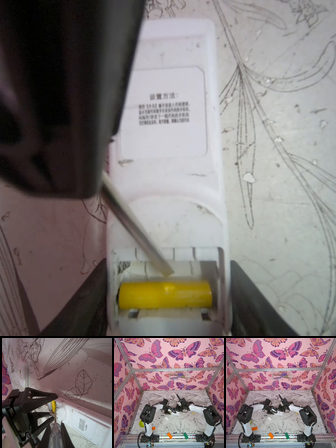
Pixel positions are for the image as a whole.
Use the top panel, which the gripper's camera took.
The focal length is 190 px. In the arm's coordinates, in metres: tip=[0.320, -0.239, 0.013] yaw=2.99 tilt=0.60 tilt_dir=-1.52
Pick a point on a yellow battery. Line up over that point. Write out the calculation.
Yellow battery: pixel (164, 293)
Where the gripper would land: (166, 273)
Offset right in the picture ≈ 0.001 m
Offset up in the picture ≈ -0.005 m
Picture right, in the arm's axes = (cos(yaw), sin(yaw)) = (cos(2.99), sin(2.99)) = (-0.989, 0.151)
Picture up, in the arm's axes = (-sin(yaw), cos(yaw)) = (-0.151, -0.989)
Move = offset right × picture right + offset up × picture up = 0.001 × (-0.989, 0.151) + (-0.005) × (-0.151, -0.989) = (0.000, 0.005) m
Goal = tip + move = (0.320, -0.239) + (0.000, 0.005) = (0.320, -0.234) m
Distance to move = √(0.000² + 0.005²) = 0.005 m
Lined up to begin with (within 0.02 m)? 0.005 < 0.02, so yes
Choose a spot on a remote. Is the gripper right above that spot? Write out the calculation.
Remote: pixel (172, 116)
Where the gripper would land: (166, 273)
Offset right in the picture ≈ 0.005 m
Offset up in the picture ≈ 0.071 m
Picture right, in the arm's axes = (cos(yaw), sin(yaw)) = (cos(2.99), sin(2.99)) = (-0.989, 0.151)
Picture up, in the arm's axes = (-sin(yaw), cos(yaw)) = (-0.151, -0.989)
Move = offset right × picture right + offset up × picture up = 0.005 × (-0.989, 0.151) + 0.071 × (-0.151, -0.989) = (-0.016, -0.069) m
Goal = tip + move = (0.320, -0.239) + (-0.016, -0.069) = (0.304, -0.308) m
Distance to move = √((-0.016)² + (-0.069)²) = 0.071 m
Lined up (within 0.02 m)? 0.071 ≥ 0.02, so no
